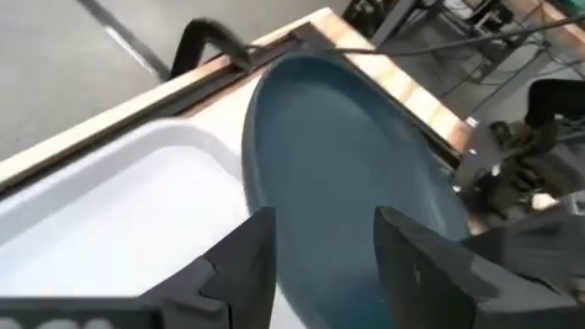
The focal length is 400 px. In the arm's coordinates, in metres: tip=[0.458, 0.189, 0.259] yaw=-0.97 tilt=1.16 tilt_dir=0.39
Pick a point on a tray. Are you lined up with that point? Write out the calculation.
Tray: pixel (83, 226)
Spot straight below the gripper: below the picture
Error right in the picture ≈ -0.089 m
Error up in the picture ≈ 0.124 m
Picture right, in the arm's axes = (cos(yaw), sin(yaw)) = (cos(-0.97), sin(-0.97)) = (0.565, -0.825)
Picture up, in the arm's axes = (-sin(yaw), cos(yaw)) = (0.825, 0.565)
Move = error right · picture right + error up · picture up = -0.089 · (0.565, -0.825) + 0.124 · (0.825, 0.565) = (0.052, 0.143) m
Goal = tip + move = (0.458, 0.189) + (0.052, 0.143) = (0.510, 0.332) m
Length of the move = √(0.052² + 0.143²) = 0.152 m
Lined up (within 0.02 m)? 0.152 ≥ 0.02, so no
